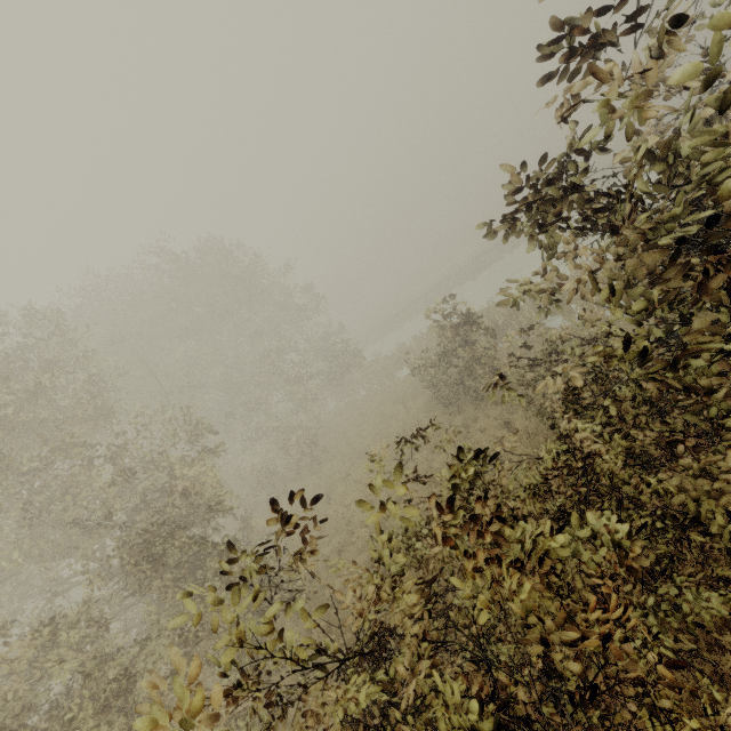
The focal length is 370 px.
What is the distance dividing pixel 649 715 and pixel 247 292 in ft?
74.8

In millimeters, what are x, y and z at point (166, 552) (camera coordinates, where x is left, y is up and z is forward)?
(4160, -3898, 7629)

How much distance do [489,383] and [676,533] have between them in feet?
6.67

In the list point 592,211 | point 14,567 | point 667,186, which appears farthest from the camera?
point 14,567

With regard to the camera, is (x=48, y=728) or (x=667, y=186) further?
(x=48, y=728)

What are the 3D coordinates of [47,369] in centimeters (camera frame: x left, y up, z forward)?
(940, -12, 1080)

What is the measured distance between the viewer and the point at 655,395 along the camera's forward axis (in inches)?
143

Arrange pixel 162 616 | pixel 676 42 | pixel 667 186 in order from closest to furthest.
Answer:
pixel 676 42 < pixel 667 186 < pixel 162 616

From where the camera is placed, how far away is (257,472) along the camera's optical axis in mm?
18984

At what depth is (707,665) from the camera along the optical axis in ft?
14.7

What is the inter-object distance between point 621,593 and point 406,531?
2321 mm

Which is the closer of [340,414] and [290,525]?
[290,525]

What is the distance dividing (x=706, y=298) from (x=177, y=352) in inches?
863

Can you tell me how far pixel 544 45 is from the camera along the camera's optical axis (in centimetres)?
278

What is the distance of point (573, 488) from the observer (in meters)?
3.90

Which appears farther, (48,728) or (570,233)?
(48,728)

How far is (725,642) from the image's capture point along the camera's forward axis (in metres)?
4.69

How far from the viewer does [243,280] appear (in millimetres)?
21250

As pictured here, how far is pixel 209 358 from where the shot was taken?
1981 cm

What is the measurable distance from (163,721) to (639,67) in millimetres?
3700

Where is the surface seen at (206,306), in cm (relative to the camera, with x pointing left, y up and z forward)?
(956, 353, 2194)

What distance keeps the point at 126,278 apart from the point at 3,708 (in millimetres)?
18880

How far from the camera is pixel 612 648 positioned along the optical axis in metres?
2.06
